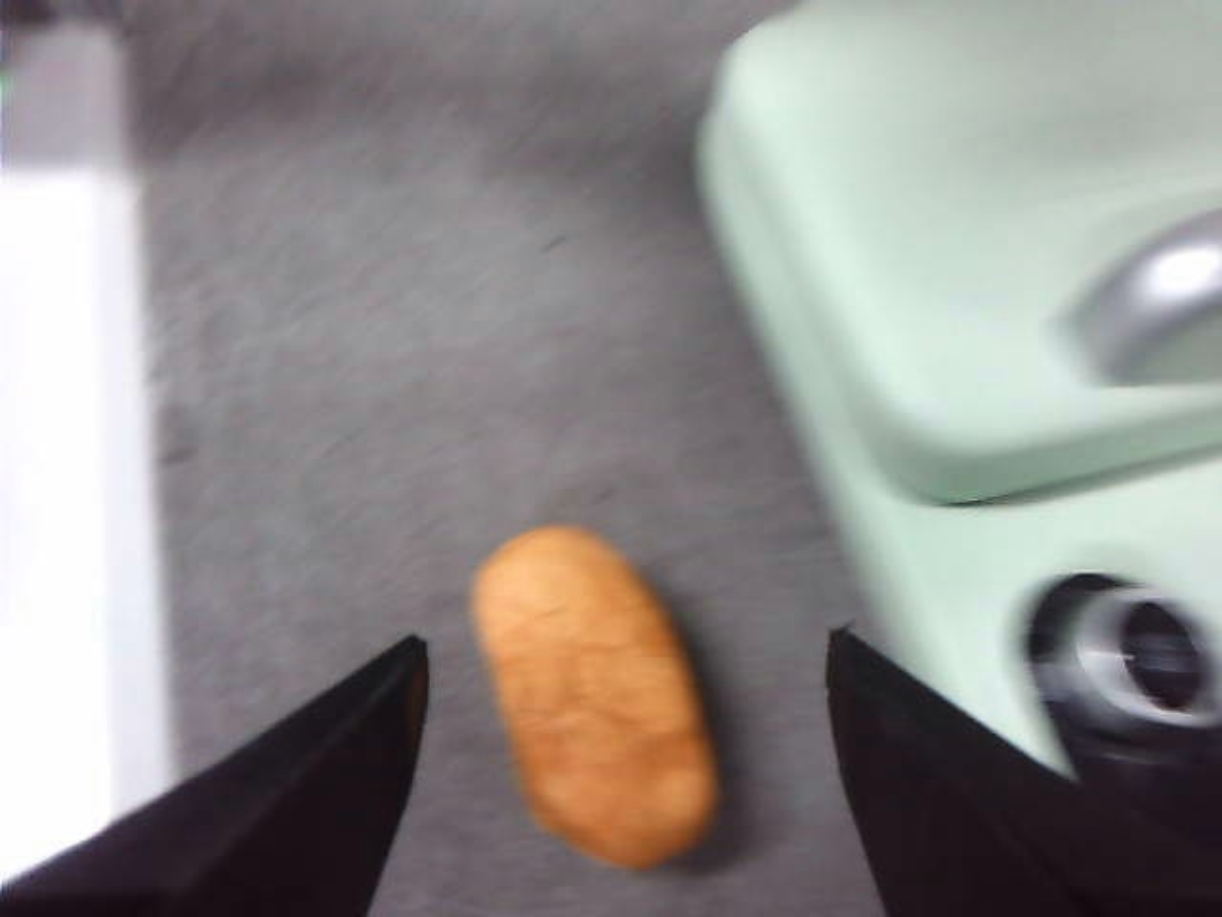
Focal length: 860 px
Question: Before I go further, how long is the potato in mm?
Answer: 90 mm

Question: Please tell me the depth of the potato as seen from the camera. Give it in mm.
Answer: 222 mm

Question: how wide the potato is in mm?
Answer: 50 mm

